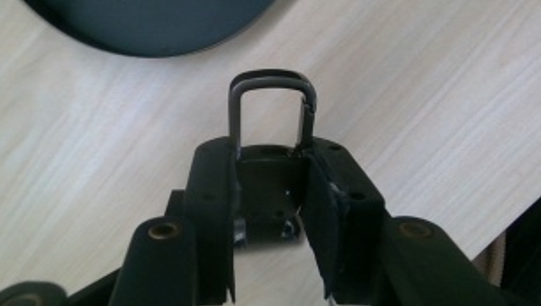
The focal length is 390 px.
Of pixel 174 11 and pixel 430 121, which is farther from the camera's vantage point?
pixel 430 121

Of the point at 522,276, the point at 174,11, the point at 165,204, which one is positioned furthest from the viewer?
the point at 522,276

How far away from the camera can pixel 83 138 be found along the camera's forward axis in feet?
0.66

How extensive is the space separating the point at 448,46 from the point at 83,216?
0.22 meters

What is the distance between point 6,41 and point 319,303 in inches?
9.00

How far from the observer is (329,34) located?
0.20m

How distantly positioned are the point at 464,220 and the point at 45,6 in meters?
0.26

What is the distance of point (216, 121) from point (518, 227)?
0.771ft

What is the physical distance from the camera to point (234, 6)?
193 millimetres

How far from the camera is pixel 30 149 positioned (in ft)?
0.65

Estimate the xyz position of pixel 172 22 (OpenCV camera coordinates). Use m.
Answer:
(-0.051, -0.067, 0.192)

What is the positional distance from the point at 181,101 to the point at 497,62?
0.17 m

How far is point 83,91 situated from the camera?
0.640ft

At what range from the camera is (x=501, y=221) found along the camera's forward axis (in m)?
0.23

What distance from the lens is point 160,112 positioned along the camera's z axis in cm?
20.2

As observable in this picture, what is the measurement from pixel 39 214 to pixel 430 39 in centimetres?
23.5

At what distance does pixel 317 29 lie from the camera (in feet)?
0.66

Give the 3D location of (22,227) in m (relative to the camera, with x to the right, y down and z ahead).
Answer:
(-0.144, 0.043, 0.209)

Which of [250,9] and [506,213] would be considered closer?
[250,9]

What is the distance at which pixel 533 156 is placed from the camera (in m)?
0.23

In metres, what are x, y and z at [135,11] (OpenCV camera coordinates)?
(-0.069, -0.072, 0.188)

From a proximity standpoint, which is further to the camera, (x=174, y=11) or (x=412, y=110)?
(x=412, y=110)

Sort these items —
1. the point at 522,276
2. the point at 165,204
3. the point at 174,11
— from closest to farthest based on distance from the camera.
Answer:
the point at 174,11 → the point at 165,204 → the point at 522,276
